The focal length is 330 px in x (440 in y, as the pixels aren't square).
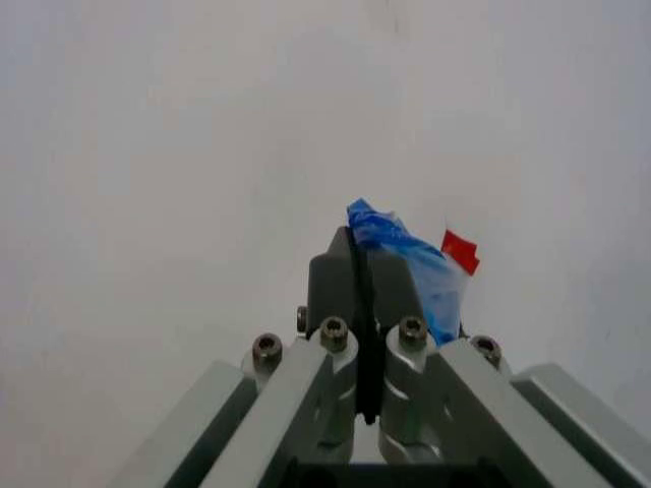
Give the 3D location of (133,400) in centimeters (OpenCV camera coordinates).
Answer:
(-24.0, 14.4, 41.1)

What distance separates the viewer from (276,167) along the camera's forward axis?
1.359ft

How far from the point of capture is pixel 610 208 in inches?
18.85

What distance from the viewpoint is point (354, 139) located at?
0.424m

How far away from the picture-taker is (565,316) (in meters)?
0.483

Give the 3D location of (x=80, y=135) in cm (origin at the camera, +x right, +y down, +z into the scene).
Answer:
(-28.7, -9.8, 38.3)

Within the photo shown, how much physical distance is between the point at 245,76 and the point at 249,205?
0.388 ft

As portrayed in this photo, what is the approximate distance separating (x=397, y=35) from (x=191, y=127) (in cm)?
27.3

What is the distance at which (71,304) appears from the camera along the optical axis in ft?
1.291

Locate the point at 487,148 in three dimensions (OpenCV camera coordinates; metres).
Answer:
(0.223, -0.100, 0.449)

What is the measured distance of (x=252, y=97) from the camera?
0.404 meters

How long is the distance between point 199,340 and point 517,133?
473 mm

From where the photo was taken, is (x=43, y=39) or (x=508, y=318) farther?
(x=508, y=318)

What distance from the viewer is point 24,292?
1.267 ft

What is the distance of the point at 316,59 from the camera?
1.348ft

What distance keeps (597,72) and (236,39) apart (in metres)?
0.495

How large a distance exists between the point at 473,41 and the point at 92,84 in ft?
1.566

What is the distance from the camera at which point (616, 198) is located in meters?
0.479

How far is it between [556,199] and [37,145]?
0.672m
